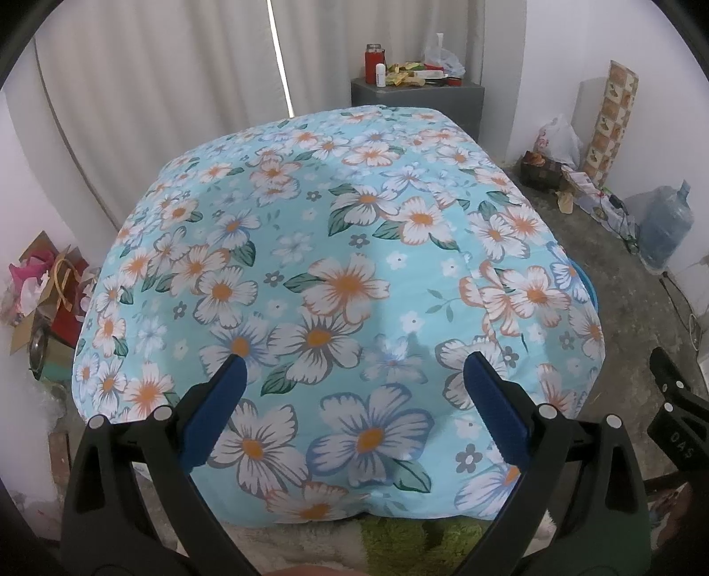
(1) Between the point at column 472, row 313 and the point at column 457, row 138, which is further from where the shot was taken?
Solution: point at column 457, row 138
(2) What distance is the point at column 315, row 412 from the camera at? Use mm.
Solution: 158
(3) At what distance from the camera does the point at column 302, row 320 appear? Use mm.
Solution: 210
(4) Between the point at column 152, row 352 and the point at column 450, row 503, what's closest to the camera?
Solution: point at column 450, row 503
